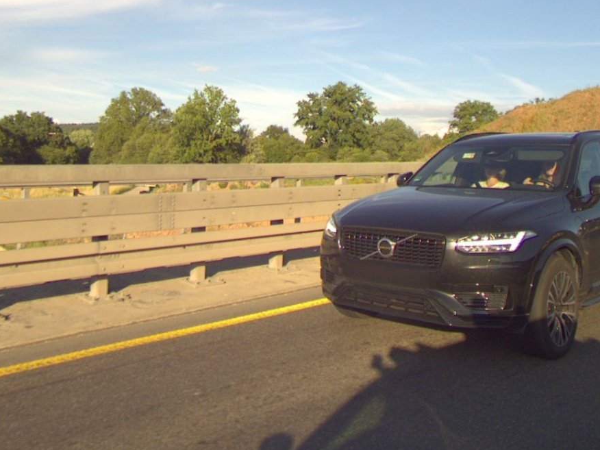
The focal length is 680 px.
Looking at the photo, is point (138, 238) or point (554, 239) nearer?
point (554, 239)

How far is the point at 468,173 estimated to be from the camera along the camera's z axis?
8.01 m

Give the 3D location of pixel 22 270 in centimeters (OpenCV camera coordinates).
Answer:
(-2122, 353, 5023)

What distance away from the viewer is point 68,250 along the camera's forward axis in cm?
600

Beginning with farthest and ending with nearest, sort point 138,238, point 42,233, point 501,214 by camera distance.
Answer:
point 138,238
point 42,233
point 501,214

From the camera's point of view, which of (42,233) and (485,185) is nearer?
(42,233)

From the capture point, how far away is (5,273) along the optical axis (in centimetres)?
4887

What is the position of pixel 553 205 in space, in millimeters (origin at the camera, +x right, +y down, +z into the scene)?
(1975, -176, 5821)

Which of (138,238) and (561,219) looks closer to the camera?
(561,219)

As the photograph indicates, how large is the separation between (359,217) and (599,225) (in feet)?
6.30

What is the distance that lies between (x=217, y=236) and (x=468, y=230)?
2965 millimetres

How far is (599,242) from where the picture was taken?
6.10 meters

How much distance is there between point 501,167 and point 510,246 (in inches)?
98.4

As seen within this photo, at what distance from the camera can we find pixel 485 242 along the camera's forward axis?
5.41 meters

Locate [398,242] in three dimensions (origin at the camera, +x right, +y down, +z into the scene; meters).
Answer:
(0.77, 0.12, 5.77)

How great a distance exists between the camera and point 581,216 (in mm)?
5763

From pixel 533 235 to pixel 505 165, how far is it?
2.39 m

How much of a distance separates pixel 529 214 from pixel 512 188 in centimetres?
87

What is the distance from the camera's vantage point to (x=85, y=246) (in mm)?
6134

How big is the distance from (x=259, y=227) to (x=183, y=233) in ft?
3.81

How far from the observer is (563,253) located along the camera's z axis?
5544 millimetres

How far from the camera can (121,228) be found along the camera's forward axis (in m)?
6.48

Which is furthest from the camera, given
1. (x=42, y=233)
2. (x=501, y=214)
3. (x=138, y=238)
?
(x=138, y=238)
